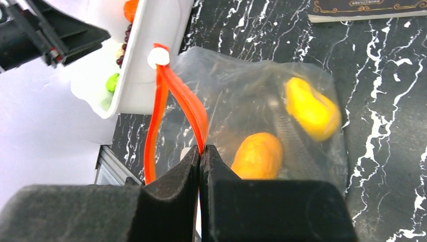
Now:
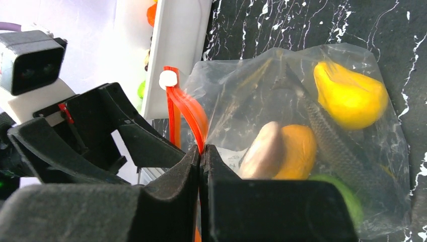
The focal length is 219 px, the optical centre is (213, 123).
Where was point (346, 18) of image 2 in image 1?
[308, 41]
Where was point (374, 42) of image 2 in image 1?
[328, 64]
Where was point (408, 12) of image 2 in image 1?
[354, 45]
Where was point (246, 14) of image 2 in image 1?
[224, 24]
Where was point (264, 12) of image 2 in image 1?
[240, 25]
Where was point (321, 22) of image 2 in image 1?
[288, 42]
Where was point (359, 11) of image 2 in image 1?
[319, 37]
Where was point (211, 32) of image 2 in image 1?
[188, 35]
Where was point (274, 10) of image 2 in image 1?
[249, 25]
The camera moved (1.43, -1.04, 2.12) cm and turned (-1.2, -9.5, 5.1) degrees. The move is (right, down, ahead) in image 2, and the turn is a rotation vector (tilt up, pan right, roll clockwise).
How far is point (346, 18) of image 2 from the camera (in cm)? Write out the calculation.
Match in image 1: (308, 41)
Lens distortion: small
Without the rotation = (308, 41) rotated by (1.2, 9.5, -5.1) degrees = (347, 17)
Shift in x = 347 − 346 = 1 px, too small to triangulate
Estimated depth ≈ 29.9 cm
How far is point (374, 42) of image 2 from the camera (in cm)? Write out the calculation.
Match in image 1: (328, 64)
Lens distortion: small
Without the rotation = (328, 64) rotated by (1.2, 9.5, -5.1) degrees = (373, 39)
Shift in y = 39 − 42 = -3 px, too small to triangulate
Estimated depth ≈ 27.3 cm
